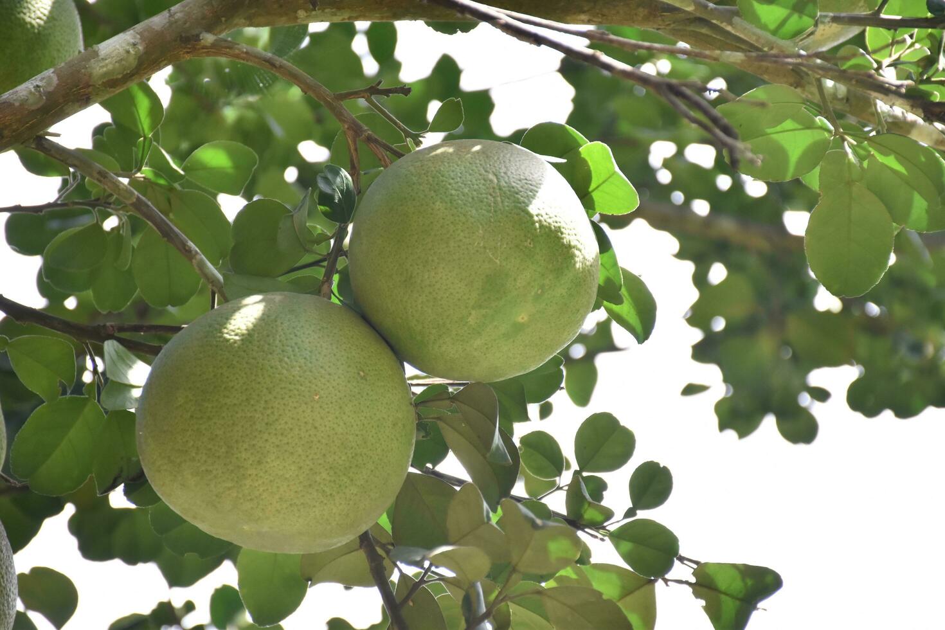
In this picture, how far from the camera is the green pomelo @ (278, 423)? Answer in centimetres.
68.8 centimetres
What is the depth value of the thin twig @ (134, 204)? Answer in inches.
33.6 inches
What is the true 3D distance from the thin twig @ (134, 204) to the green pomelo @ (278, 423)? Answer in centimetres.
23.7 centimetres
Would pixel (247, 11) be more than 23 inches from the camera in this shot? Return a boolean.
true
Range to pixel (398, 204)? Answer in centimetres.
72.8 centimetres
